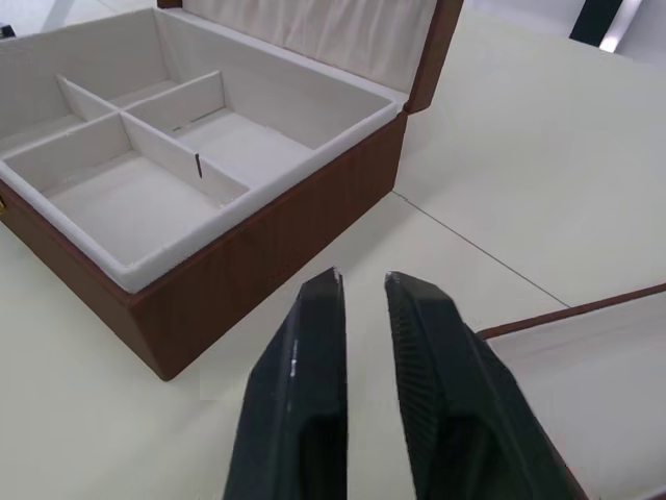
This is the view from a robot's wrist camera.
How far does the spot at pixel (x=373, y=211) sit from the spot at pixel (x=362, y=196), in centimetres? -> 2 centimetres
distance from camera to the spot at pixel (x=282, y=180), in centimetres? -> 18 centimetres
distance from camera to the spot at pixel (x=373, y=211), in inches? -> 10 inches
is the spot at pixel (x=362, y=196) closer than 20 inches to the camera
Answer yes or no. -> Yes
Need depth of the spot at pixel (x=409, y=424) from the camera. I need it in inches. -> 3 inches
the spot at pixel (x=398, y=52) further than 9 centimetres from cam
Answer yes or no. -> Yes
